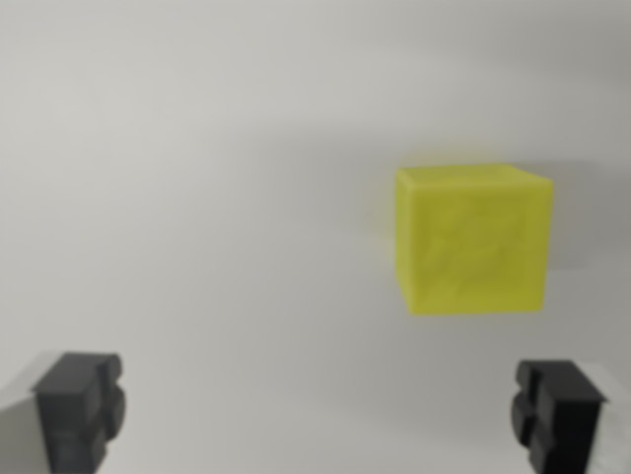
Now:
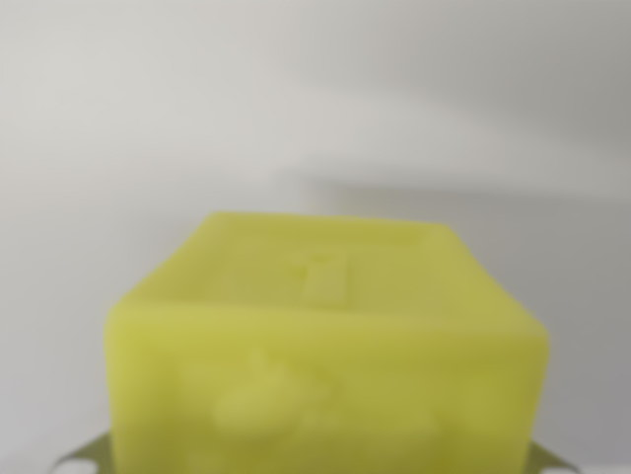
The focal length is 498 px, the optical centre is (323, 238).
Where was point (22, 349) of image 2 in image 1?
[264, 280]
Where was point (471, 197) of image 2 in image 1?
[538, 161]
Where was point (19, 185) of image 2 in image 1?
[267, 178]
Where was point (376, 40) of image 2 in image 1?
[477, 74]
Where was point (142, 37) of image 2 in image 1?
[342, 85]
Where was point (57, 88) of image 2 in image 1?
[292, 119]
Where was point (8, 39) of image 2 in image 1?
[265, 94]
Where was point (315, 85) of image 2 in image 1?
[441, 103]
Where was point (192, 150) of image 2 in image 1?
[369, 148]
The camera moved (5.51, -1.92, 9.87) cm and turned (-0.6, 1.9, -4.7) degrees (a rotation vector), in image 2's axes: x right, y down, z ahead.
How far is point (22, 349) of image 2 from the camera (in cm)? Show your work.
Match in image 1: (264, 280)
Lens distortion: small
With the camera's turn undone = (264, 280) rotated by (0.6, -1.9, 4.7) degrees = (244, 269)
Disparity in x = 244 - 22 = 222 px
Pixels from centre = 244 - 323 = -79 px
Depth = (focal length * move right - pixels from centre * move ahead) / disparity = (498 * 5.51 - (-79) * 9.87) / 222 = (2743.98 - (-779.73)) / 222 = 3523.71 / 222 = 15.9 cm
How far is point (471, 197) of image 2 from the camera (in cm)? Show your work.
Match in image 1: (538, 161)
Lens distortion: small
With the camera's turn undone = (538, 161) rotated by (0.6, -1.9, 4.7) degrees = (525, 174)
Disparity in x = 525 - 471 = 54 px
Pixels from centre = 525 - 323 = 202 px
Depth = (focal length * move right - pixels from centre * move ahead) / disparity = (498 * 5.51 - 202 * 9.87) / 54 = (2743.98 - 1993.74) / 54 = 750.24 / 54 = 13.9 cm
